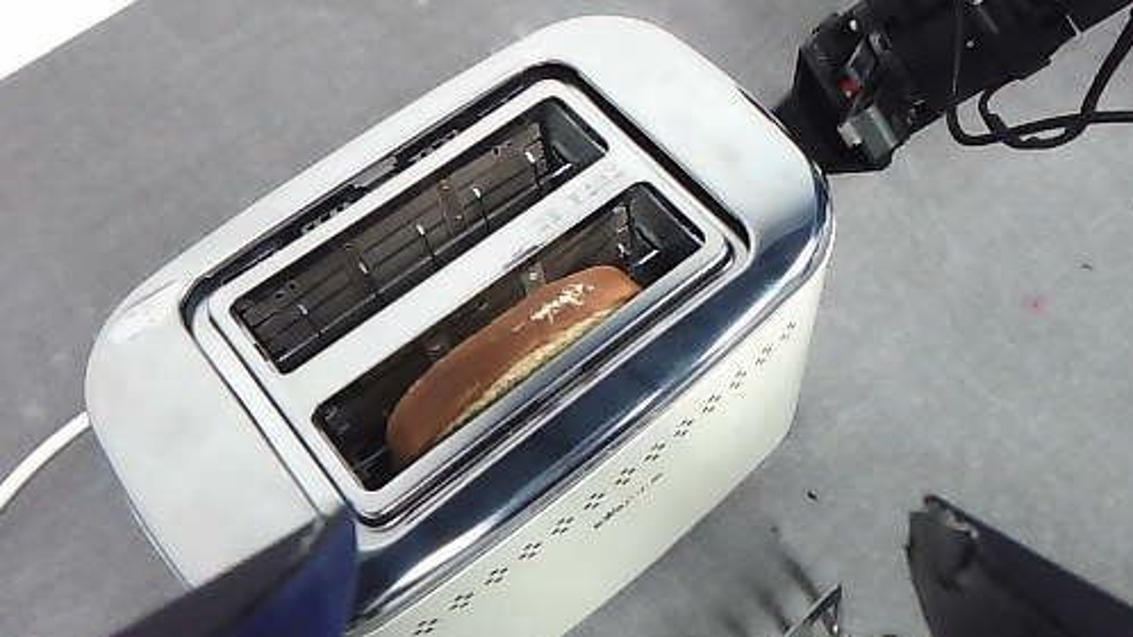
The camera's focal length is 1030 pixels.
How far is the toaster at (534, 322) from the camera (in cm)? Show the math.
Real size ≈ 24.6 cm
Endpoints: (190, 581), (785, 135)
Size in pixels = sqrt((785 - 190)^2 + (581 - 135)^2) = 744 px
Depth = focal length * real size / size in pixels = 1030 * 24.6 / 744 = 34.1 cm
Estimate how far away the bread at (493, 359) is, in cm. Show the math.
Real size ≈ 9.6 cm
Endpoints: (387, 439), (617, 268)
Size in pixels = sqrt((617 - 387)^2 + (439 - 268)^2) = 287 px
Depth = focal length * real size / size in pixels = 1030 * 9.6 / 287 = 34.5 cm
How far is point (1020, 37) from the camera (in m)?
0.445
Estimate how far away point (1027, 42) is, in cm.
44.5
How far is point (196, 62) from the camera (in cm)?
64.4
